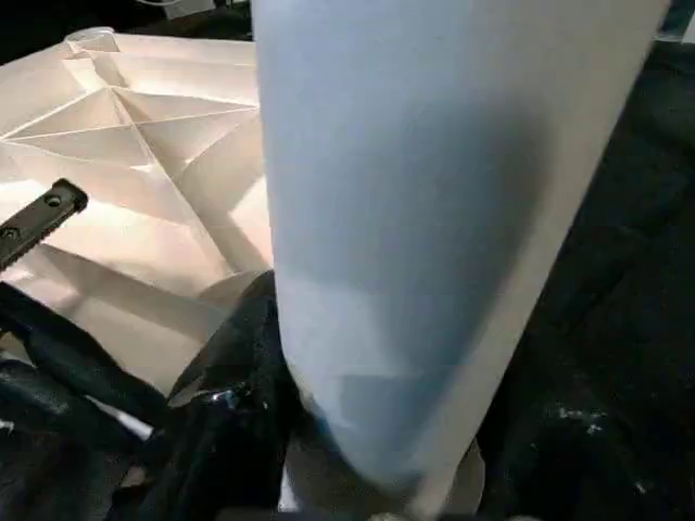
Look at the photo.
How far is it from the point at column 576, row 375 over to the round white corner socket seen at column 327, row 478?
Approximately 5 cm.
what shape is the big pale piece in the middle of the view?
a long, tapered cylinder
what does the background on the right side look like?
dark, nearly black
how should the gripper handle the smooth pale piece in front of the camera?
Grip it firmly but evenly around its sides so it doesn't slip or twist.
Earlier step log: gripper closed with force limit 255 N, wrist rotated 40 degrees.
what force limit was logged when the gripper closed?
255 N
